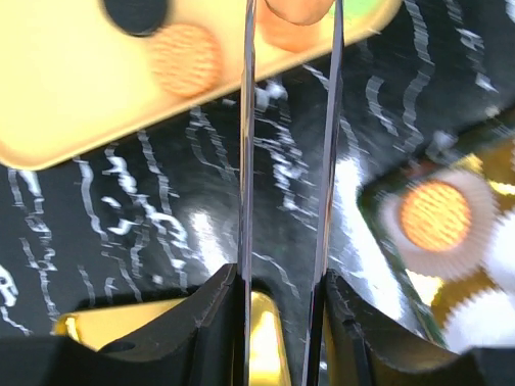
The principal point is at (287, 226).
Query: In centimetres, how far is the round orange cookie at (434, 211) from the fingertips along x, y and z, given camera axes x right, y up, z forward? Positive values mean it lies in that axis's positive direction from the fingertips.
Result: [10.4, 2.9, 12.6]
